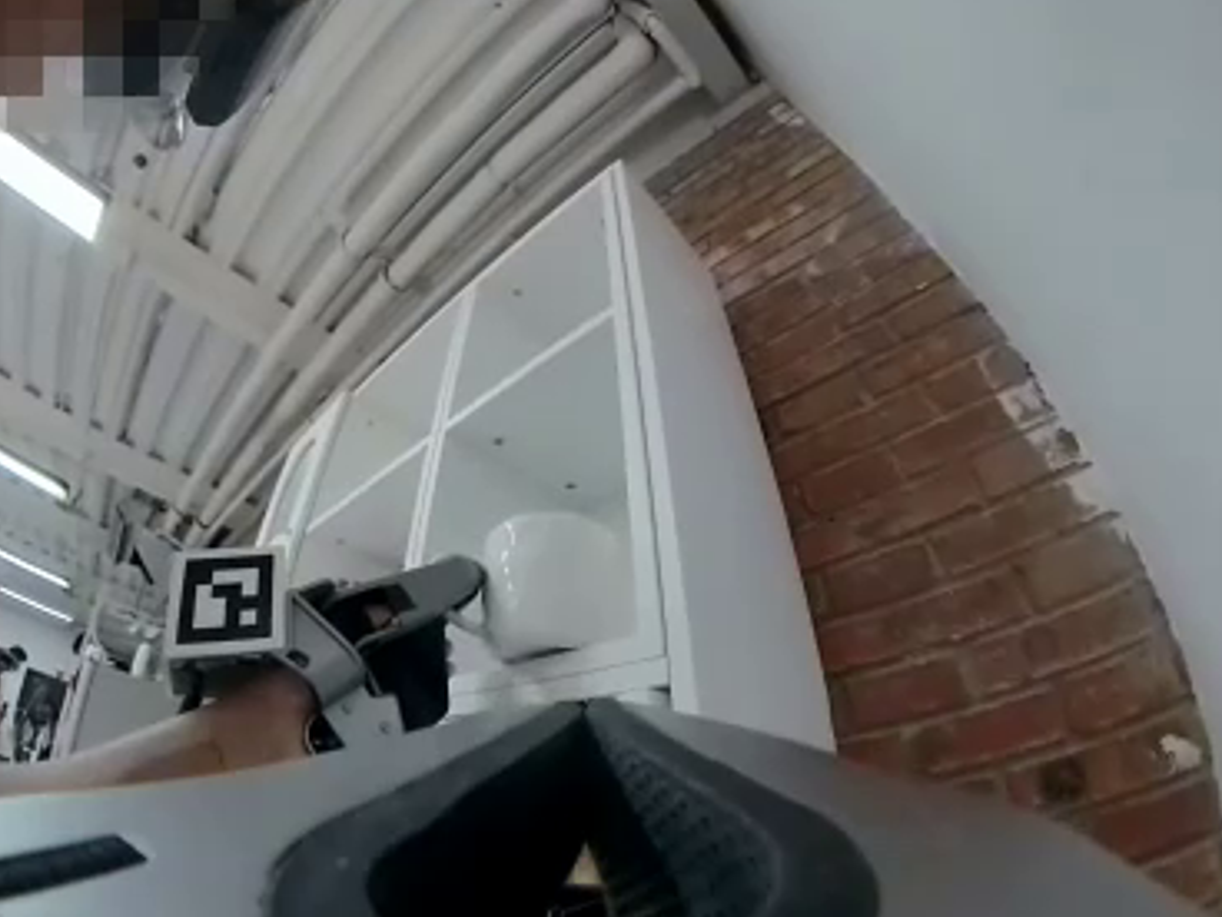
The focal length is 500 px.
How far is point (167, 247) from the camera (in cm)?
161.8
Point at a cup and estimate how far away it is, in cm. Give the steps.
Position in the image: (556, 586)
Edge pixels: (550, 509), (559, 652)
Size in the image = √((559 - 550)² + (652 - 509)²) = 143 px
Actual size ≈ 9.5 cm
Distance = focal length × actual size / size in the image = 500 × 9.5 / 143 = 33.2 cm
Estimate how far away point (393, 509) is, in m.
0.740
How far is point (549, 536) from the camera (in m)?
0.336
